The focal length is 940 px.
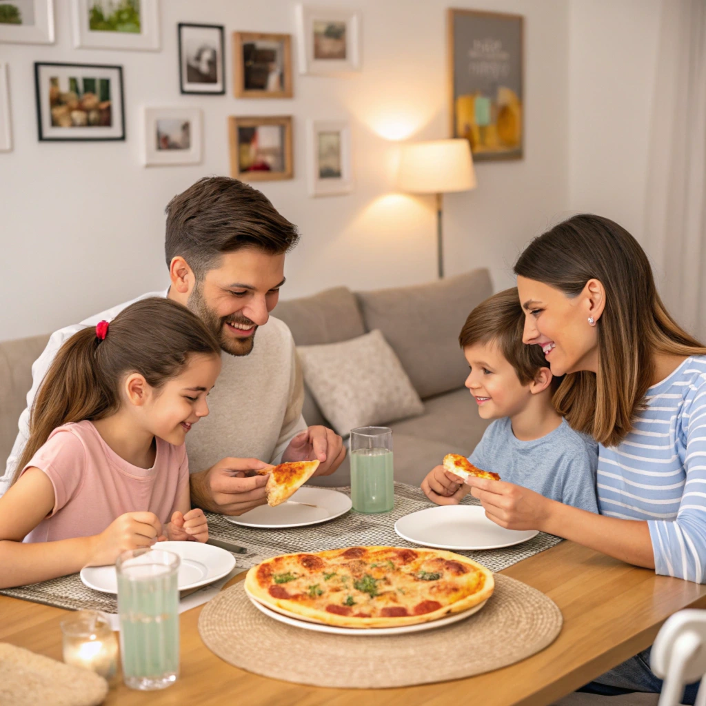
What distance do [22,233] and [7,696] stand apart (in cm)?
276

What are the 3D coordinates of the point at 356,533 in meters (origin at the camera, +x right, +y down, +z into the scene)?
(0.01, 0.34, 1.78)

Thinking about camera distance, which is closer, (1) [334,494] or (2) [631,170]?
(1) [334,494]

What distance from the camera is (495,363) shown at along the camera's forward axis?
2.20 m

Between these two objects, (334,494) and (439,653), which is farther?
(334,494)

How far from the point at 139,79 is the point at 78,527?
8.65 feet

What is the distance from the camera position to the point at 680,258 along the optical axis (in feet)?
18.1

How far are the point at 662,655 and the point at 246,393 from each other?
132cm

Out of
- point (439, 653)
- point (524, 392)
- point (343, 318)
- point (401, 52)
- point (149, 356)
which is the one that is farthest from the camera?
point (401, 52)

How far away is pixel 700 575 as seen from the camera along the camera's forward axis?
1512mm

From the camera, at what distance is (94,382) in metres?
1.80

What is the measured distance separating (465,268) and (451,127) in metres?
0.83

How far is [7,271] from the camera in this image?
11.7 ft

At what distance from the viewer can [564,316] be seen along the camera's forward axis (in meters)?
1.84

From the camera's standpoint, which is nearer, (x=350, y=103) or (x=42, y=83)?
(x=42, y=83)

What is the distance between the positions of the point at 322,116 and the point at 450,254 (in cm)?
124

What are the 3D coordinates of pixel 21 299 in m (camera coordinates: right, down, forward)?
(-1.28, -0.21, 3.62)

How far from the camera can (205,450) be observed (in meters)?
2.25

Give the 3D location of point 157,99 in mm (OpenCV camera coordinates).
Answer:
(-826, -1071, 3963)

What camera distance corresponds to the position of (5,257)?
356 cm

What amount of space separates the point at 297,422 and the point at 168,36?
7.27 feet

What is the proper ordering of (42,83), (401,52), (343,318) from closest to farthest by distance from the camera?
(42,83) → (343,318) → (401,52)

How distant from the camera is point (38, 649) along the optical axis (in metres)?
1.30
